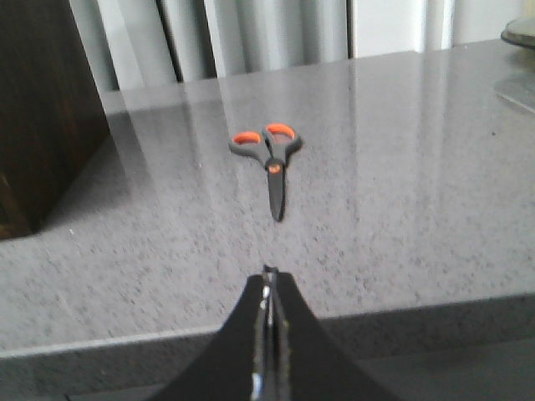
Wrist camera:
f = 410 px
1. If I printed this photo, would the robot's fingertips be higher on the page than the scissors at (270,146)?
No.
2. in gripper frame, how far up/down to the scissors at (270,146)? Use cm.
Down by 4 cm.
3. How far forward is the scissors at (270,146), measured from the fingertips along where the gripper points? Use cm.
About 34 cm.
